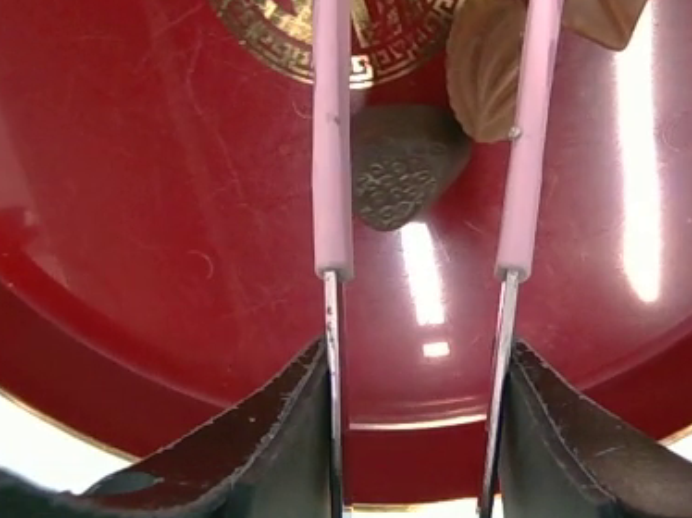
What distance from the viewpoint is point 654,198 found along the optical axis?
0.595ft

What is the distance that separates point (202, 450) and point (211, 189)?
0.401 ft

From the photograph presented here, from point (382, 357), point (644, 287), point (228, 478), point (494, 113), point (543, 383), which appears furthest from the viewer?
point (382, 357)

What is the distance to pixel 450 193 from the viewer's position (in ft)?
0.624

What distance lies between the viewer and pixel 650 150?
0.580ft

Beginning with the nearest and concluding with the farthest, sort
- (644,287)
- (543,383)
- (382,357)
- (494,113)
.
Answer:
(543,383), (494,113), (644,287), (382,357)

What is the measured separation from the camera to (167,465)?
0.084 metres

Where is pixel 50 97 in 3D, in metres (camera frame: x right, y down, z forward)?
(-0.077, -0.042, 0.198)

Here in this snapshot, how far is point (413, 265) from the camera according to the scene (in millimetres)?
201

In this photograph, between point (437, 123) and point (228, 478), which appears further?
point (437, 123)

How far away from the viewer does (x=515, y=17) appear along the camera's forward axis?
15.7 centimetres

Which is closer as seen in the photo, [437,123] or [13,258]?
[437,123]

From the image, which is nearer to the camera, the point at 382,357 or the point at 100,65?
the point at 100,65

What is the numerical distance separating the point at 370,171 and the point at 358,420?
0.284 ft

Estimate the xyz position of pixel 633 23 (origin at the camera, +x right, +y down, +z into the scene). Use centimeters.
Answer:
(6.3, -5.1, 15.2)

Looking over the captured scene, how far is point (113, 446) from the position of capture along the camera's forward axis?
211 mm

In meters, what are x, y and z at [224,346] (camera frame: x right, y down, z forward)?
(-0.036, 0.026, 0.221)

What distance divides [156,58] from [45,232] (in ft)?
0.206

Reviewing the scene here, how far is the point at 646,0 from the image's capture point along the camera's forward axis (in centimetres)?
15.0

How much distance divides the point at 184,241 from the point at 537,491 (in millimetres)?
142

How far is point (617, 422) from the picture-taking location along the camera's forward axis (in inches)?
3.66

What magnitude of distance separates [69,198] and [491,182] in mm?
117

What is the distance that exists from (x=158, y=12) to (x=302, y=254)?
72mm
